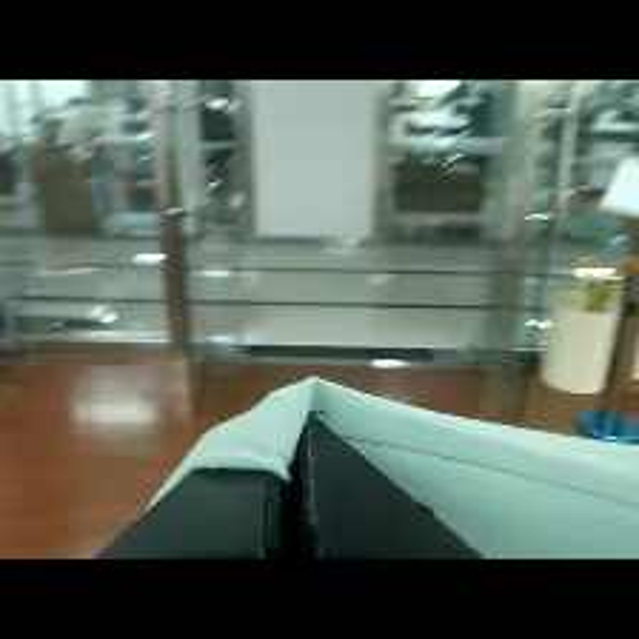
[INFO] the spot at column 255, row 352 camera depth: 235.7 centimeters
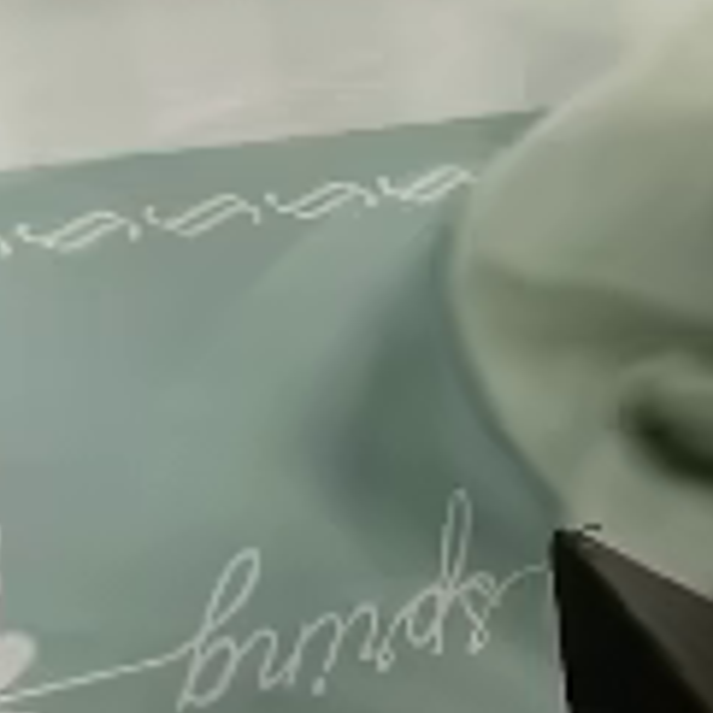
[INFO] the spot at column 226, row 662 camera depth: 36.6 centimeters
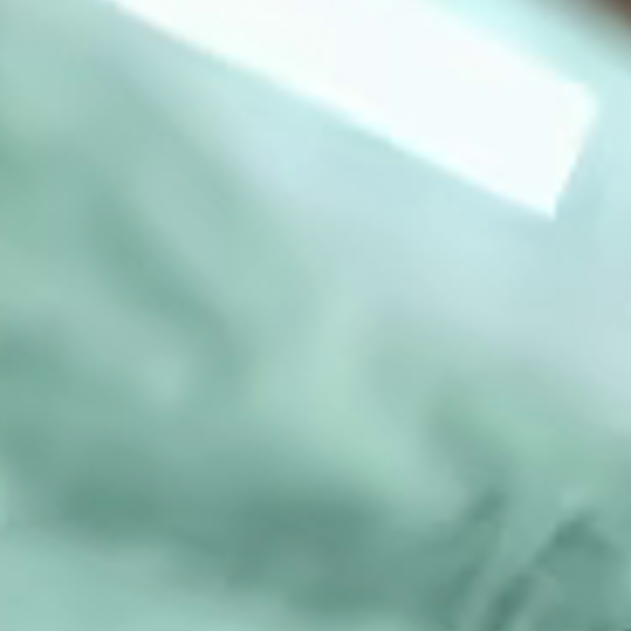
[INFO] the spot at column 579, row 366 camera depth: 51.3 centimeters
